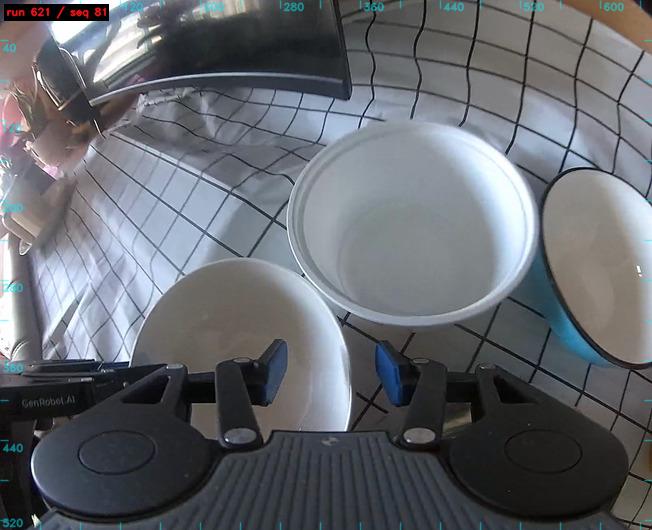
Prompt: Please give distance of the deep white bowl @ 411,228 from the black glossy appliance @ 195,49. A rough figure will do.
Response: 11 inches

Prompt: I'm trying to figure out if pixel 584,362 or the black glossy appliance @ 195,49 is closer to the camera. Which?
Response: pixel 584,362

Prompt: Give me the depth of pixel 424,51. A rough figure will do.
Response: 8 inches

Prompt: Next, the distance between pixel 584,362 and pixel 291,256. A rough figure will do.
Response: 10 inches

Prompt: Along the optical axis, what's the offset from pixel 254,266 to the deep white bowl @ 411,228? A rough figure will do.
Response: 2 inches

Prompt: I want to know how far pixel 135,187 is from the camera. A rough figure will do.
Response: 12 inches

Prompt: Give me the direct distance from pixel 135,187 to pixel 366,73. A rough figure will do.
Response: 12 inches

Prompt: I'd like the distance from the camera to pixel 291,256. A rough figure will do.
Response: 10 inches

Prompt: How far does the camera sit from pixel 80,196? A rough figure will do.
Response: 16 inches

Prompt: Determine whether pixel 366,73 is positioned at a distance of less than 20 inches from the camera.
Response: yes

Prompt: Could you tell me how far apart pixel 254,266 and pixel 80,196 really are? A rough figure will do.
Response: 19 inches

